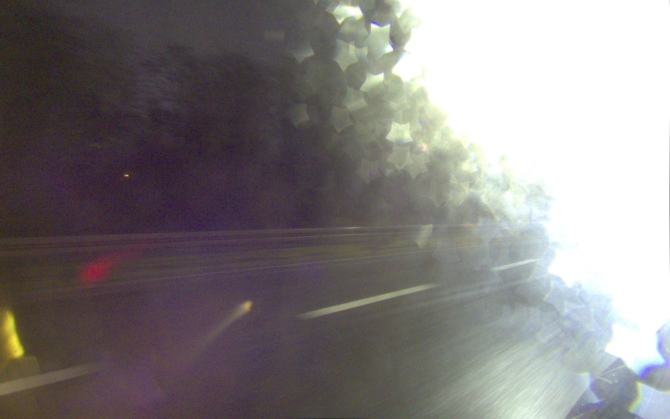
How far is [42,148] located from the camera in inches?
521

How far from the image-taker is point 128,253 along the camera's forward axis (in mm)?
9076

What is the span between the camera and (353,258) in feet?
31.8

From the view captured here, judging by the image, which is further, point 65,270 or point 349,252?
point 349,252

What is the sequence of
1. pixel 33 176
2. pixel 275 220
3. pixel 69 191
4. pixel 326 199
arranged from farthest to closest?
pixel 326 199 → pixel 275 220 → pixel 69 191 → pixel 33 176

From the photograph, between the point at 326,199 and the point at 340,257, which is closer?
the point at 340,257

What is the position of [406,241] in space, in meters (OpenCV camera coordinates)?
(3.03, 1.36, 13.77)

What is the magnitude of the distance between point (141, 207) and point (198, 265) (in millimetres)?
9244

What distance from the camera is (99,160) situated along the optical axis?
822 inches

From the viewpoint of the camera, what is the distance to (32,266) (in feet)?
23.3

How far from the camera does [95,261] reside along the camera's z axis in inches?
310

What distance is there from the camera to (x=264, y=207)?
17.4 metres

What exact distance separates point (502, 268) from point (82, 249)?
9.19 metres

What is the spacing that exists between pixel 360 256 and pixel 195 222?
8883 mm

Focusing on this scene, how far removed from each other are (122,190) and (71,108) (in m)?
3.86

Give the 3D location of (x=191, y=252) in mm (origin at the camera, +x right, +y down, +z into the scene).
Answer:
(-3871, 1255, 9623)

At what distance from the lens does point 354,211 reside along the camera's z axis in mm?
23779

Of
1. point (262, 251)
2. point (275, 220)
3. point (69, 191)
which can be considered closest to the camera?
point (262, 251)

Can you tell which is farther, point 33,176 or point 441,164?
point 441,164

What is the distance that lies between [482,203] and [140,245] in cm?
3091

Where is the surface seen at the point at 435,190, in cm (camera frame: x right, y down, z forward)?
(942, -132, 3117)

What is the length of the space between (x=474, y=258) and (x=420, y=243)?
2.58 m

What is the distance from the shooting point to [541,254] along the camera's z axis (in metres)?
11.8
